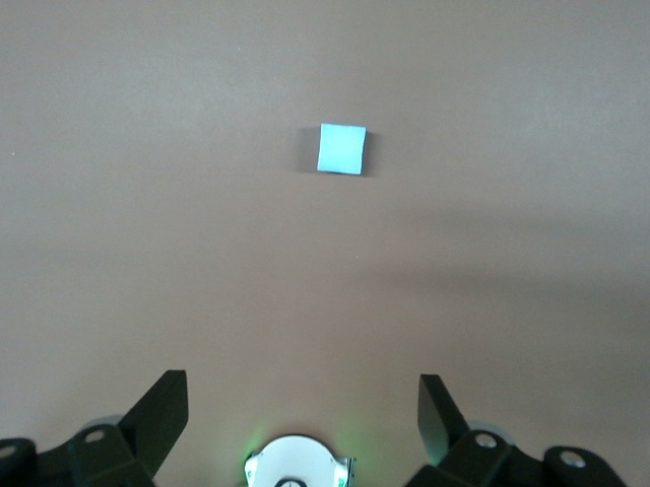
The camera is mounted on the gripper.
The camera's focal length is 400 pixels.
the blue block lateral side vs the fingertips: Right.
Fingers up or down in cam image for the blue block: Up.
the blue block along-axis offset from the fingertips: 37.4 centimeters.
